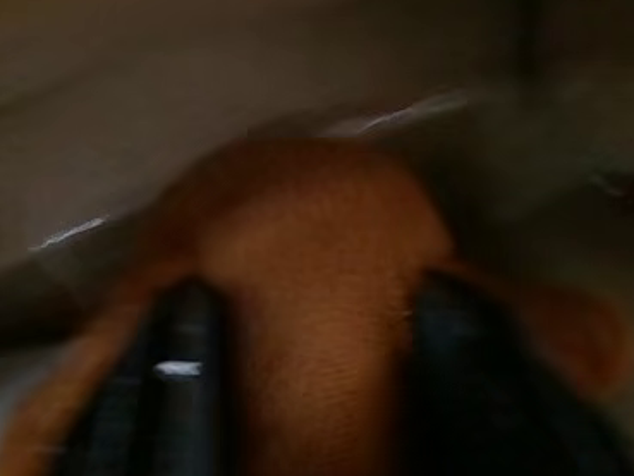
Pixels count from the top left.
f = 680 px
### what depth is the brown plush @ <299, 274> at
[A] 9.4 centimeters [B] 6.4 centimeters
A

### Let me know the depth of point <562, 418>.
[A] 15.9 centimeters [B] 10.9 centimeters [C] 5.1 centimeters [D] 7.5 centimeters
D

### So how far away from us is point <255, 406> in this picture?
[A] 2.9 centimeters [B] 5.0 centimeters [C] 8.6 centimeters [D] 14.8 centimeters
C

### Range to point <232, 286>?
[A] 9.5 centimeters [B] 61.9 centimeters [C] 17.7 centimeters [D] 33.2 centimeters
A

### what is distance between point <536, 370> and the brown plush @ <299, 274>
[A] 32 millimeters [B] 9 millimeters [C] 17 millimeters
A

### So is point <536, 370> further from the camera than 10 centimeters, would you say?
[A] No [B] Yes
A

